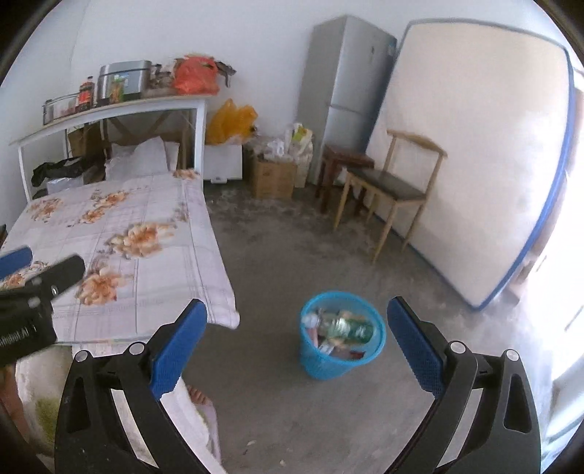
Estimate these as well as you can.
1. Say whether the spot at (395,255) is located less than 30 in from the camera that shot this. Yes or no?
No.
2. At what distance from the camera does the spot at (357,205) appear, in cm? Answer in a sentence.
The spot at (357,205) has a depth from the camera of 156.5 cm.
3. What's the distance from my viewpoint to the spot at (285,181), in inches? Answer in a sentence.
Relative to the camera, the spot at (285,181) sits at a depth of 61.4 in.
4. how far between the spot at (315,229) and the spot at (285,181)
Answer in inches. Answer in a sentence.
Between the spot at (315,229) and the spot at (285,181), the distance is 17.4 in.
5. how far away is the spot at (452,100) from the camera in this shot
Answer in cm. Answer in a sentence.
The depth of the spot at (452,100) is 94.7 cm.
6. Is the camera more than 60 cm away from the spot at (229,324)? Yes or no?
No.
